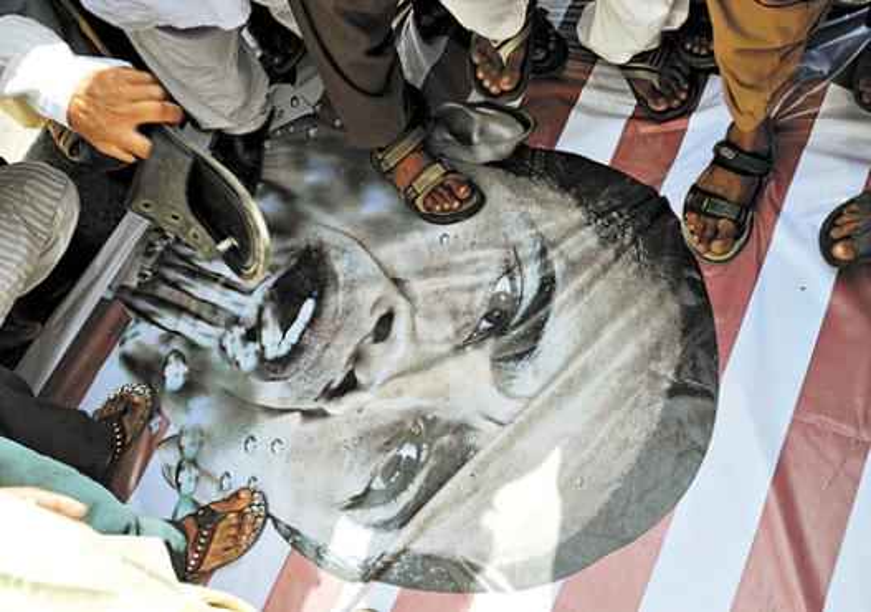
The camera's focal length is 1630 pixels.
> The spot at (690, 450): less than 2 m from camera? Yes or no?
No.
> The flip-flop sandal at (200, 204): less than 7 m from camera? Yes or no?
Yes.
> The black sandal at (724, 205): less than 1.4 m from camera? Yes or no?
No.
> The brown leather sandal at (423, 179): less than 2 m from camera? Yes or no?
No.
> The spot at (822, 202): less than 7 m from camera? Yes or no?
Yes.
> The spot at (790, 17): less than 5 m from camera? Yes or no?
Yes.
